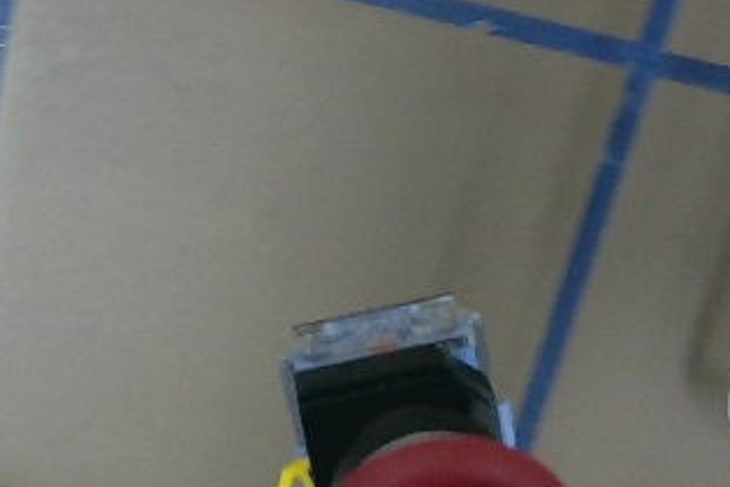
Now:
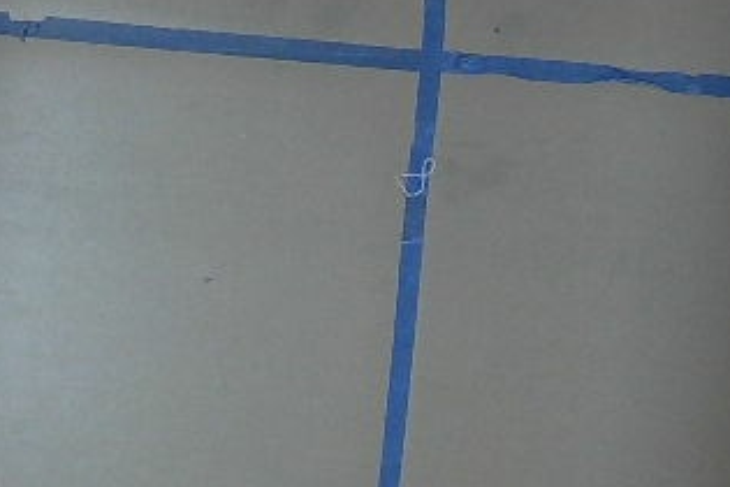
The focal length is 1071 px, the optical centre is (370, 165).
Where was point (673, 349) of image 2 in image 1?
[281, 304]
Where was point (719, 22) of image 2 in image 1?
out of view
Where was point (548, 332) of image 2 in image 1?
[131, 257]
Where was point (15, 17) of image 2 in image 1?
out of view
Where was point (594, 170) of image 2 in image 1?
[206, 71]
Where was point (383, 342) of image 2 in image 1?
out of view
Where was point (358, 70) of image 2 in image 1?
out of view
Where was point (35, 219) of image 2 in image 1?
out of view
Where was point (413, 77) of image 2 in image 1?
out of view
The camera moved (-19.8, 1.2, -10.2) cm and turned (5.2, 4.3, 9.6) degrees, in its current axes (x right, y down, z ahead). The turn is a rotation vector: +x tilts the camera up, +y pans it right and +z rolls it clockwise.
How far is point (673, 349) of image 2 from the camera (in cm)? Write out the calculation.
In image 1: (281, 304)
Lens distortion: small
Without the rotation = (281, 304) rotated by (-5.2, -4.3, -9.6) degrees = (231, 426)
Shift in x = 231 - 673 = -442 px
Pixels from centre = 231 - 370 = -139 px
Depth = (focal length × move right - pixels from centre × move ahead) / shift = (1071 × (-19.8) - (-139) × (-10.2)) / (-442) = (-21205.8 - 1417.8) / (-442) = -22623.6 / (-442) = 51.2 cm
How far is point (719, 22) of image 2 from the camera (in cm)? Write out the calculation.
In image 1: out of view, so can't triangulate
Depth ≈ 49.4 cm
